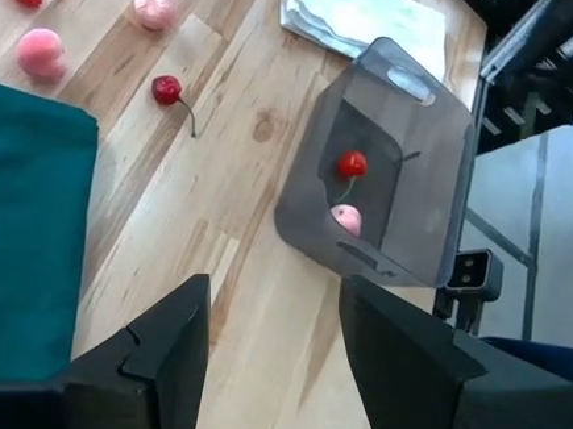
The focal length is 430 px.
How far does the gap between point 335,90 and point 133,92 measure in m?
0.184

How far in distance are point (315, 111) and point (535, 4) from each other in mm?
429

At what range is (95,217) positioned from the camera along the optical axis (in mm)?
292

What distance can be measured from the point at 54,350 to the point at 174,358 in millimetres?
228

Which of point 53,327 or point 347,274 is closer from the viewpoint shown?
point 53,327

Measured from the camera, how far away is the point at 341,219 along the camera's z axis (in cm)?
38.0

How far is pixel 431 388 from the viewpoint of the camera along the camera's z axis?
6.7 centimetres

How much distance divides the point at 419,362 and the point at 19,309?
253 millimetres

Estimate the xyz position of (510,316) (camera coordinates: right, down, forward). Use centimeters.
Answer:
(110.6, 50.9, 222.0)

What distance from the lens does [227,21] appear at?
404mm

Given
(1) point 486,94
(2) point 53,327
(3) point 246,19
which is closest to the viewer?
(2) point 53,327

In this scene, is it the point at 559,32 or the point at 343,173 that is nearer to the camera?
the point at 559,32

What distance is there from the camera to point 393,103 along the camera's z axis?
46.1 cm

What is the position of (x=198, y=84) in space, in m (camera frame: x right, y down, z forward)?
(-0.077, -0.113, 0.368)

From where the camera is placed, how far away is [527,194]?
2.604m

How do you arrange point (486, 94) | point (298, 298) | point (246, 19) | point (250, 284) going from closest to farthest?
point (250, 284), point (298, 298), point (246, 19), point (486, 94)

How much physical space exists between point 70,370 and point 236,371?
28.5 centimetres

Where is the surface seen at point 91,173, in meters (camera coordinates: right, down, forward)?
(-0.137, -0.029, 0.288)

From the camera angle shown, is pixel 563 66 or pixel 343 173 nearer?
pixel 563 66

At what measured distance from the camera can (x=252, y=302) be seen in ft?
1.137

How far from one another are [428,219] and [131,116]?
0.295m

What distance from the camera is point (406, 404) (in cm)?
7.5

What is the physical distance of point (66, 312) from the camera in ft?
0.845
